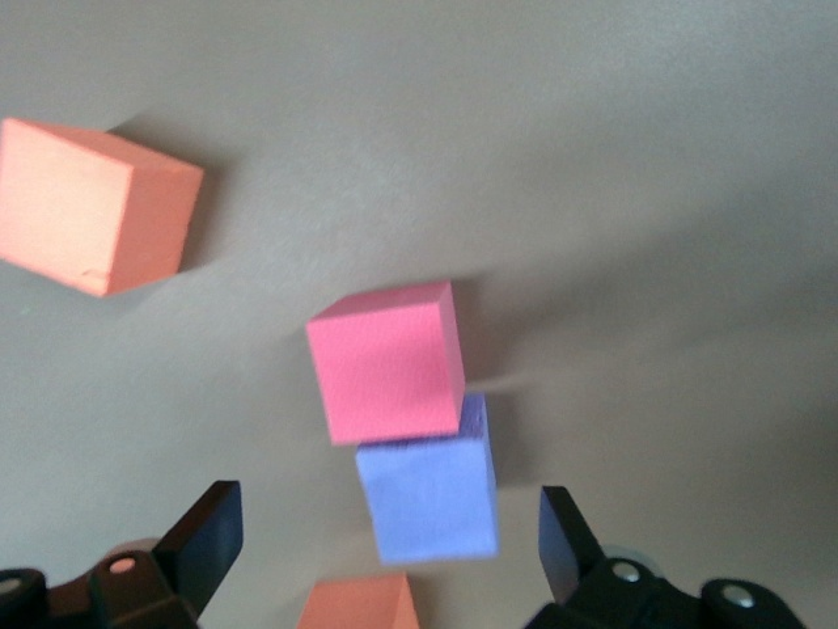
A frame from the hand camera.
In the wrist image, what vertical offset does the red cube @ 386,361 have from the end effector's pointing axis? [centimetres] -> Up by 3.9 centimeters
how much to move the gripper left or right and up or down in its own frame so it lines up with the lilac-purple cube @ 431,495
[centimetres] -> Right by 1.4 centimeters / down by 2.8 centimeters
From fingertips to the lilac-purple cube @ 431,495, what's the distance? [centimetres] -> 8.0 centimeters
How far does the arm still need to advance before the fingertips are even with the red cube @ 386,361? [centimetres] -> 6.4 centimeters
